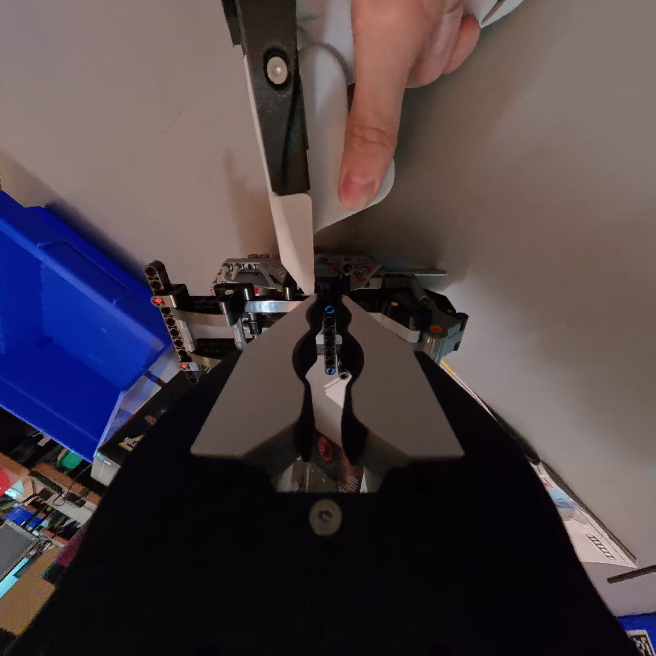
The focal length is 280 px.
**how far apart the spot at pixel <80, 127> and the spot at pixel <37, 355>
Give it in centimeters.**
38.1 cm

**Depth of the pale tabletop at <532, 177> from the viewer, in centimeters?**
15.7 cm

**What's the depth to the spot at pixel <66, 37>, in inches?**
7.4 in

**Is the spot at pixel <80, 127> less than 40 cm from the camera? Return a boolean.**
true

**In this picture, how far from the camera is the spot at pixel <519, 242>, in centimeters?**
17.7 cm

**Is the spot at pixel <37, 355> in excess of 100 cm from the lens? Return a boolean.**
false

